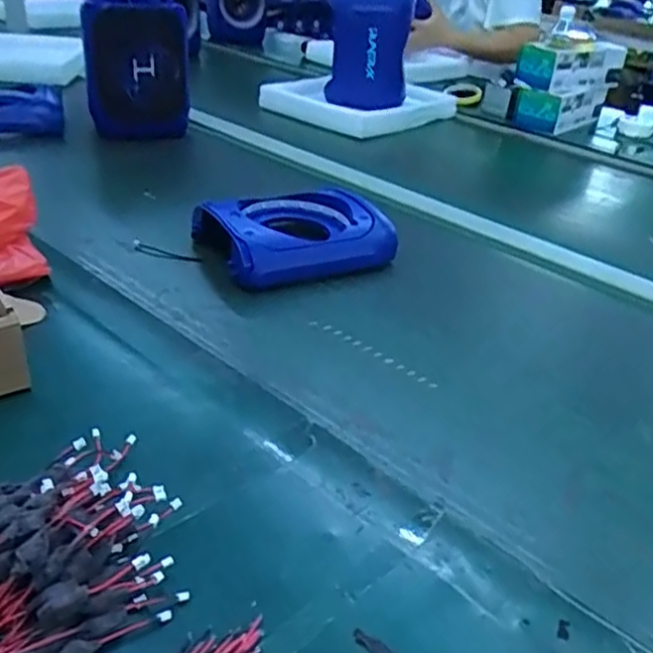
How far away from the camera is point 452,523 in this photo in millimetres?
509

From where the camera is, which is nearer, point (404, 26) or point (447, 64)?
point (404, 26)

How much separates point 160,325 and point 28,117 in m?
0.53

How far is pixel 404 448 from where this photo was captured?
1.903ft

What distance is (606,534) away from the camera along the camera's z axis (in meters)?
0.53

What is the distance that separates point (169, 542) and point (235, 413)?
0.15 m

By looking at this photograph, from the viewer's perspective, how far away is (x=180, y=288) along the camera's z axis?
786 mm

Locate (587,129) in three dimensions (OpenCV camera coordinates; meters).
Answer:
(0.525, -0.396, 1.395)

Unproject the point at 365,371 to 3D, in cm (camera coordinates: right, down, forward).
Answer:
(3.8, 4.3, 66.5)

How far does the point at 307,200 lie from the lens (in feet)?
2.96

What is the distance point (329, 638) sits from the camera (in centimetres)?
41.5

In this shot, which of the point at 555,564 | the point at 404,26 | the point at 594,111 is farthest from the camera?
the point at 594,111

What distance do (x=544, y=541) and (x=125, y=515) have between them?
30.1 cm

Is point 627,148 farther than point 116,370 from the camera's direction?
Yes

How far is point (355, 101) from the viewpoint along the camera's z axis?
1294 millimetres

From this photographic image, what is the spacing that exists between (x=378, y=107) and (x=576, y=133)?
15.56 inches

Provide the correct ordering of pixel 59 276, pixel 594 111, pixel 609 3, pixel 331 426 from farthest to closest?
pixel 609 3 → pixel 594 111 → pixel 59 276 → pixel 331 426

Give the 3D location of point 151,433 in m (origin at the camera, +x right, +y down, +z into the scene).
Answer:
(-0.138, 0.084, 0.546)

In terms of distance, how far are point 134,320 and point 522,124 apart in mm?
929

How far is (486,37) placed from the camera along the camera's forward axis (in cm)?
167.2

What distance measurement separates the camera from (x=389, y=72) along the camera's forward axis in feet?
4.12

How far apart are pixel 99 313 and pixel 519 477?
1.414 feet

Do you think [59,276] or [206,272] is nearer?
[59,276]
